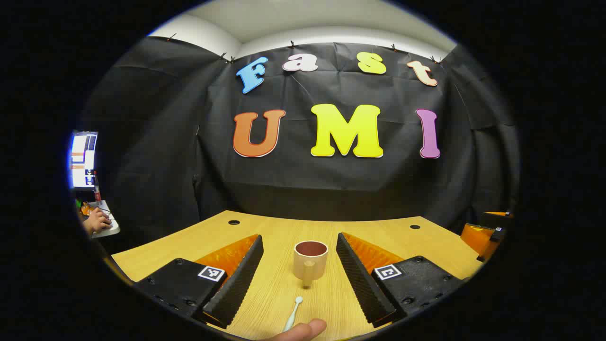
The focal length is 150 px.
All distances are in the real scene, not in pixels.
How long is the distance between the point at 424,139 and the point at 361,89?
440mm

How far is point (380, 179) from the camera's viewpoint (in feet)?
2.008

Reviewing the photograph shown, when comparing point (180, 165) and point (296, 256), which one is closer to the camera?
point (296, 256)

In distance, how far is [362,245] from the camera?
0.367ft

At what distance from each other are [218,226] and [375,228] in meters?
0.611

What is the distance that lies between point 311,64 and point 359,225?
3.310 feet

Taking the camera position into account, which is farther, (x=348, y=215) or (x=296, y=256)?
(x=348, y=215)

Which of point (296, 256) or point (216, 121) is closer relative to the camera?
point (296, 256)

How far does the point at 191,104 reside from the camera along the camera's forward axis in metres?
0.598

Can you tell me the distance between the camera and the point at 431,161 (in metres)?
0.571

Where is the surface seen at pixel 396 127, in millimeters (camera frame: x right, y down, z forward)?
(465, -259, 603)

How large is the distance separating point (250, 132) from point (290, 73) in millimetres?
470

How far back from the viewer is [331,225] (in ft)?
1.905

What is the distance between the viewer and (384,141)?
2.039ft

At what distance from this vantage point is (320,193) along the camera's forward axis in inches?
25.16

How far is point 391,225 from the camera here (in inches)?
20.92

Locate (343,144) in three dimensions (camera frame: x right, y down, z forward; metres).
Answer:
(0.189, -0.151, 0.649)
